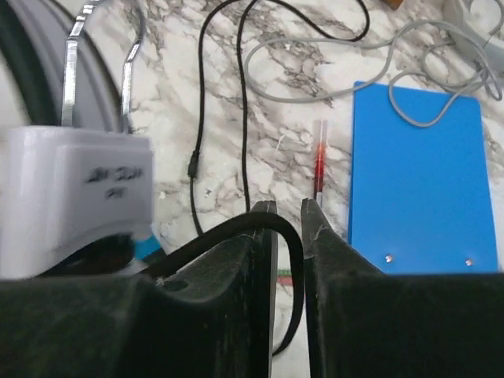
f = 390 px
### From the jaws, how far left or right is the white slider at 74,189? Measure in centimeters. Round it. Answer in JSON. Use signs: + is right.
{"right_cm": -5}

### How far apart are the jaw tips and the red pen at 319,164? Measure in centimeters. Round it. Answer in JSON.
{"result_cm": 28}

